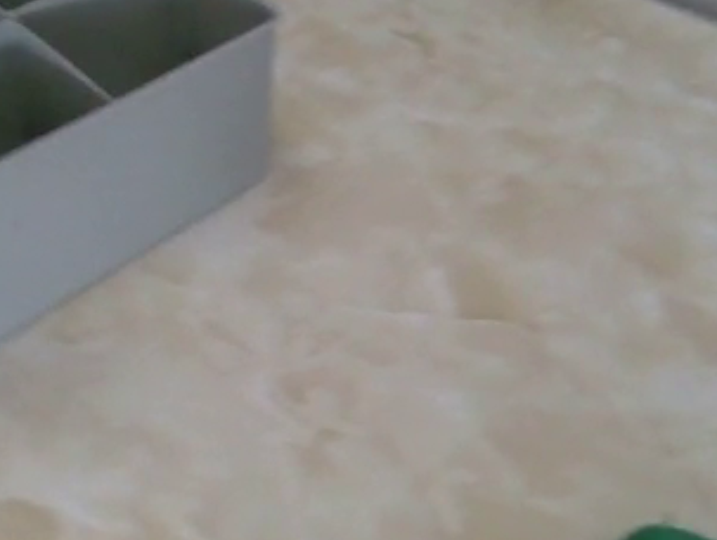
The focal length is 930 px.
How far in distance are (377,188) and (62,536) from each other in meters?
0.196

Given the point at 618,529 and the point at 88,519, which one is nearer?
the point at 88,519

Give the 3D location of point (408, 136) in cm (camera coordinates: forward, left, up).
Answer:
(43.0, -2.2, 6.0)

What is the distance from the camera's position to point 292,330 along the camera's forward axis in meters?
0.349

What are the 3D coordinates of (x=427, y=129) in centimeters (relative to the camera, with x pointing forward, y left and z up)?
(43.4, -3.1, 6.4)

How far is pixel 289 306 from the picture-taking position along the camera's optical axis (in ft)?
1.168

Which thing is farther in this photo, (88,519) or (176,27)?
(176,27)

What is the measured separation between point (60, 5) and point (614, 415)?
25.1cm

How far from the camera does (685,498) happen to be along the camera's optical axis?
322mm

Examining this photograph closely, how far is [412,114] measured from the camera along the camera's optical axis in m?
0.439

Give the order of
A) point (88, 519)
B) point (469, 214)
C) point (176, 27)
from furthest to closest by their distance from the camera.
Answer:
point (469, 214), point (176, 27), point (88, 519)

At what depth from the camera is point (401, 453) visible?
12.60 inches

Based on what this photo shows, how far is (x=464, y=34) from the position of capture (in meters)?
0.486

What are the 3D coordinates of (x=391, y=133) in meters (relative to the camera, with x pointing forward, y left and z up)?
(0.429, -0.014, 0.061)

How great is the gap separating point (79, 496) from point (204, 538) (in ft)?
0.143

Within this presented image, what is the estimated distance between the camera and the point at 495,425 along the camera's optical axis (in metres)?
0.332

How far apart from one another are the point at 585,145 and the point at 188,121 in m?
0.197

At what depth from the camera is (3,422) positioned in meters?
0.308

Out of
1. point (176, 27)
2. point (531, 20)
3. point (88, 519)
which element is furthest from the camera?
point (531, 20)

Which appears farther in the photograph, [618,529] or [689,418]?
[689,418]

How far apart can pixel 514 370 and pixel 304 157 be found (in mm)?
135

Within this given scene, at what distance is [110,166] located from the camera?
12.43 inches
